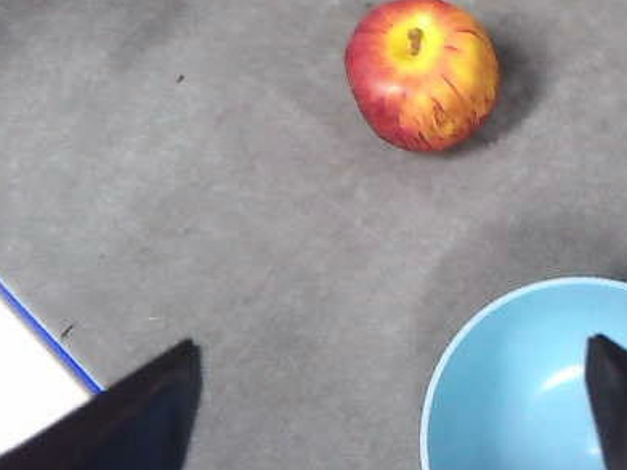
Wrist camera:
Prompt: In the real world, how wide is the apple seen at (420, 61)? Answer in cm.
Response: Somewhere near 6.8 cm.

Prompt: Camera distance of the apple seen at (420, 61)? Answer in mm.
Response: Roughly 333 mm.

